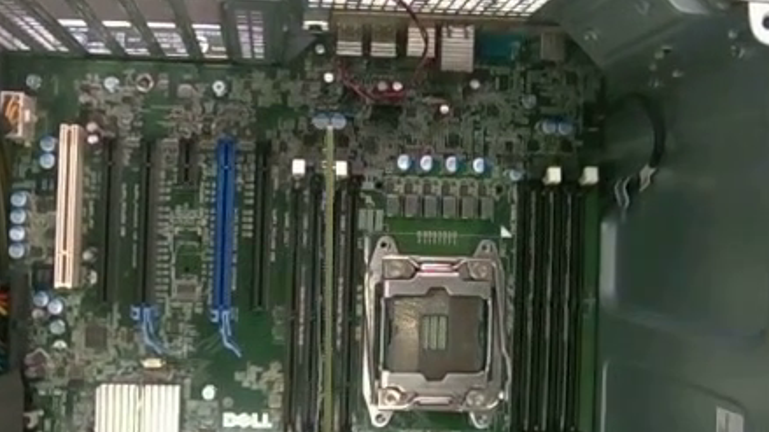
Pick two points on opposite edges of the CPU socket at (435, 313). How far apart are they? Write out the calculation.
Actual size ≈ 8.3 cm
Edge pixels: (434, 411), (437, 257)
Apparent size = √((437 - 434)² + (411 - 257)²) = 154 px
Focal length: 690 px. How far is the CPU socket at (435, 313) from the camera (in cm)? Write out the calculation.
Depth = focal length × actual size / apparent size = 690 × 8.3 / 154 = 37.2 cm
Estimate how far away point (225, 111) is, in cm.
37.4
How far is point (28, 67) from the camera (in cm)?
37.0
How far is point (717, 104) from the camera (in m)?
0.28
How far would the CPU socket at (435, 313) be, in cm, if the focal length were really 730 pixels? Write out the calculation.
Depth = focal length × actual size / apparent size = 730 × 8.3 / 154 = 39.3 cm
